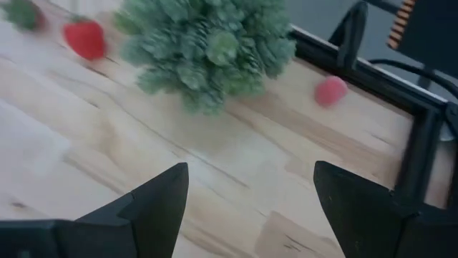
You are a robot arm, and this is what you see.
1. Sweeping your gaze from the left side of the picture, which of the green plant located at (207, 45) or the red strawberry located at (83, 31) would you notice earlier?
the red strawberry
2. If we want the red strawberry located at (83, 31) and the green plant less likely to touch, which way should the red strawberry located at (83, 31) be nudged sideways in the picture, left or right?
left
